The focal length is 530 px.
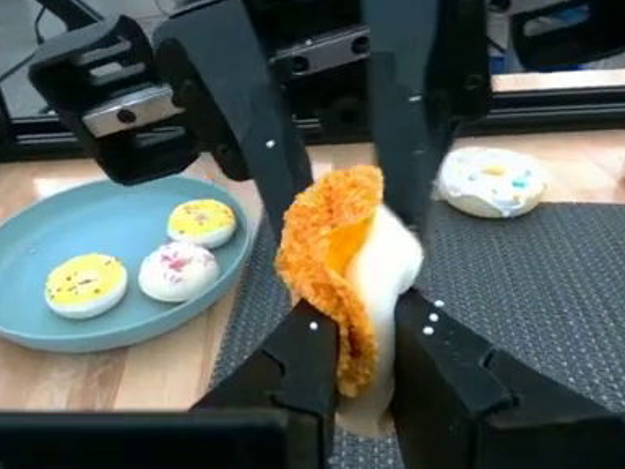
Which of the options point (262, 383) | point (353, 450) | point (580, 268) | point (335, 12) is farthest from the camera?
point (580, 268)

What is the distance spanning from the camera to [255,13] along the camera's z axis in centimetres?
15.6

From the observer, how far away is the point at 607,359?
0.928ft

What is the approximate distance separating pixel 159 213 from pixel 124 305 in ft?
0.325

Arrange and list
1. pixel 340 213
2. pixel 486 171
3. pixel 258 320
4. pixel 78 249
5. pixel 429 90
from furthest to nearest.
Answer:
pixel 486 171 > pixel 78 249 > pixel 258 320 > pixel 429 90 > pixel 340 213

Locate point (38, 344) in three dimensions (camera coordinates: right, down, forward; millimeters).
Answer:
(-148, 60, 284)

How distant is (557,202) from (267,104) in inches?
13.69

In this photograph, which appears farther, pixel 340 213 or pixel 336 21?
pixel 336 21

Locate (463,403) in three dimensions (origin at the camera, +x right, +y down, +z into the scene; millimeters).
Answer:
(18, 20, 63)

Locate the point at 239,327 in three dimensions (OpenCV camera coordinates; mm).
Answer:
(-43, 54, 311)

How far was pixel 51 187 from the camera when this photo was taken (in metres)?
0.458

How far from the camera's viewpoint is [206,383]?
0.912 feet

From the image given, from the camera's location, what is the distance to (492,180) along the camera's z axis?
1.287 feet

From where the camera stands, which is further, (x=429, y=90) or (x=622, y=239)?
(x=622, y=239)

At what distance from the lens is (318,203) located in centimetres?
10.0

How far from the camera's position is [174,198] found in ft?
1.344

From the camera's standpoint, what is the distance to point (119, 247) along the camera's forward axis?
1.221ft

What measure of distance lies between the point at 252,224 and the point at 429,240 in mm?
132

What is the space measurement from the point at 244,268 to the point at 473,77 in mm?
237

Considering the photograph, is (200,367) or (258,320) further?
(258,320)

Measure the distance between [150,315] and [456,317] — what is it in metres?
0.181

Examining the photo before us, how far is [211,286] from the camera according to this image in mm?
314

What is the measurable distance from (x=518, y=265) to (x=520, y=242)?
27 millimetres
